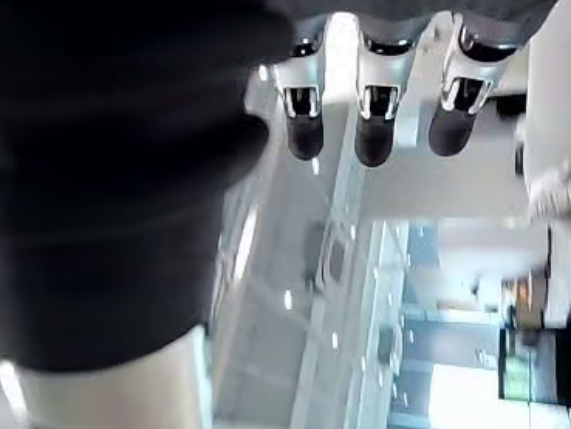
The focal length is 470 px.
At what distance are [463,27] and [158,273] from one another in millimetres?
117

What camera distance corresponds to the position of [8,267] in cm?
6.1

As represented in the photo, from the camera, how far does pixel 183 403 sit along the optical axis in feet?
0.264

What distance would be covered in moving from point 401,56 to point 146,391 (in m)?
0.126

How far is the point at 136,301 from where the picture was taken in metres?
0.068

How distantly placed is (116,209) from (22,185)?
0.035ft

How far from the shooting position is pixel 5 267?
0.201ft

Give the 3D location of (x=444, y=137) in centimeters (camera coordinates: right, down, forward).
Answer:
(7.4, -3.5, 21.6)

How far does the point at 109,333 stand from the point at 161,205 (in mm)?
22

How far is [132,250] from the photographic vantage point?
0.207ft

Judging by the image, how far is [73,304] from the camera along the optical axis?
0.065 meters

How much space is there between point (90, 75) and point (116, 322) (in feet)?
0.114

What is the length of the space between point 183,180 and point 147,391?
0.037m

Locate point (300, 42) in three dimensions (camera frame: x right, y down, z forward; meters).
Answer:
(0.005, -0.050, 0.141)

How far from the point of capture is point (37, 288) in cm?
6.3

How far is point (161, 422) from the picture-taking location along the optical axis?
0.258 ft

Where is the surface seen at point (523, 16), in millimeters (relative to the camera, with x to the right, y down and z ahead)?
(54, -45, 108)

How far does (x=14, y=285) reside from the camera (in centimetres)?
6.3
